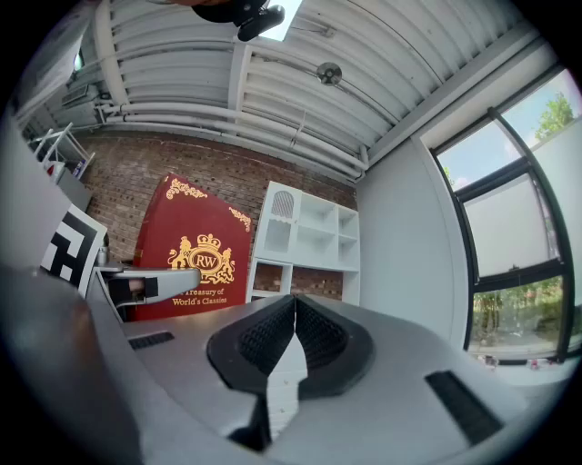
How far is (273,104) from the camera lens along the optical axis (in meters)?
1.276

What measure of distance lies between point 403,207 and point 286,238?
1217 mm

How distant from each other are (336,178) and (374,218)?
0.772 m

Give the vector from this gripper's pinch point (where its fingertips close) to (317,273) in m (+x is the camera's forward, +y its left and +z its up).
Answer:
(1.281, -0.267, -0.406)

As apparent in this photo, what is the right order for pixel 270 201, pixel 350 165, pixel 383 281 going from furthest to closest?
1. pixel 350 165
2. pixel 383 281
3. pixel 270 201

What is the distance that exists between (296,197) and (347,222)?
72.7cm

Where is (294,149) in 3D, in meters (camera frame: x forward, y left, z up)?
(1.431, -0.014, 0.922)

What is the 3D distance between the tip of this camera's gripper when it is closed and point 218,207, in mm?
155

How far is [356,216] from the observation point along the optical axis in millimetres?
1411

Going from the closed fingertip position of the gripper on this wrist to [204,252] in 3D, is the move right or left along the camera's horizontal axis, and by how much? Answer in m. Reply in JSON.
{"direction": "left", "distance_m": 0.110}

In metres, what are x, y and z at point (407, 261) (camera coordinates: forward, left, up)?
(1.035, -1.060, -0.287)

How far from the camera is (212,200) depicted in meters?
0.178

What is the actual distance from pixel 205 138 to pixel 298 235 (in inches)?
67.10

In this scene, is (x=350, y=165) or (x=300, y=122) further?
(x=350, y=165)

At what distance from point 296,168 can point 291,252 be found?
117.2 centimetres

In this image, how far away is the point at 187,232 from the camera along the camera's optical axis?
147 mm

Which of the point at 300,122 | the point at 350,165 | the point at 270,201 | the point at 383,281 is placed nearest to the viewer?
the point at 270,201

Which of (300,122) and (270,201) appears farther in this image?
(300,122)

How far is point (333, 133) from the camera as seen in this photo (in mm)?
1529

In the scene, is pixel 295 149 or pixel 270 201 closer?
pixel 270 201

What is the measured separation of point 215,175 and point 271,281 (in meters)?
1.246

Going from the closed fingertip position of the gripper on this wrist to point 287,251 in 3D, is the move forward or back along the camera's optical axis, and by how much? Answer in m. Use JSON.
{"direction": "forward", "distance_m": 0.924}

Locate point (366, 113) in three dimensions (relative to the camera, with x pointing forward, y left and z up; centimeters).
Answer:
(117.0, -84.2, 132.7)

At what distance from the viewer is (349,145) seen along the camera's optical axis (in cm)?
164.2

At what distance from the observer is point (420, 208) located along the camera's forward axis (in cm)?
99.1

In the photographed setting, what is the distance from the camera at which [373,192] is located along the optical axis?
160.6 cm

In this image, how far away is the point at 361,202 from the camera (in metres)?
1.786
